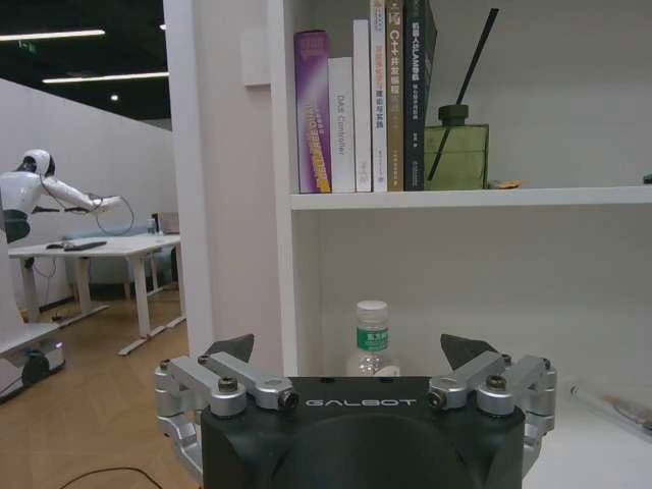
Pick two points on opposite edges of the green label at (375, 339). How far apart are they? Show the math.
Physical size: about 3.9 cm
Endpoints: (357, 339), (387, 339)
Apparent size = 387 - 357 = 30 px
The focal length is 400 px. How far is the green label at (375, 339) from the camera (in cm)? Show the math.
Distance = focal length * physical size / apparent size = 400 * 3.9 / 30 = 52.0 cm
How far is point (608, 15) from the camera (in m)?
0.61
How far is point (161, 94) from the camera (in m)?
6.04
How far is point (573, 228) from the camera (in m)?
0.67
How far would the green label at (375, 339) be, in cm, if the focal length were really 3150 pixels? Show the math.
Distance = focal length * physical size / apparent size = 3150 * 3.9 / 30 = 409.5 cm
